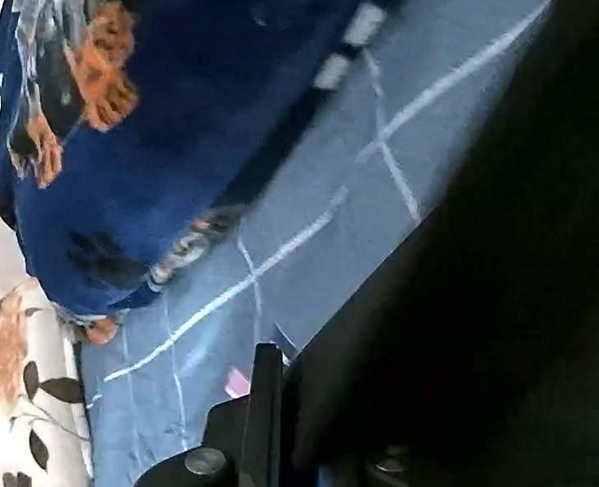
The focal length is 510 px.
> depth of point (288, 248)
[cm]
In camera coordinates, point (288, 248) has a depth of 25.6 centimetres.
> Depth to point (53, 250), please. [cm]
The distance from the camera to point (53, 250) is 31.1 centimetres.
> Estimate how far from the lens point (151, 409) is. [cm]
The distance from the camera to point (151, 409) is 42.7 centimetres.
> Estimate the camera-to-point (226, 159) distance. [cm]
The range from the camera to point (226, 159) is 20.5 centimetres.
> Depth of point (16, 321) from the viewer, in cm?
The depth of point (16, 321) is 69.3 centimetres.
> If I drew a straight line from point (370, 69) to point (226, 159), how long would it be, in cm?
Going straight from point (370, 69) to point (226, 159) covers 6.9 centimetres.
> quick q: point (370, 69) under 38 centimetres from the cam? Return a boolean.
True
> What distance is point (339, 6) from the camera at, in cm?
Measured from the camera, point (339, 6) is 16.0 centimetres away.
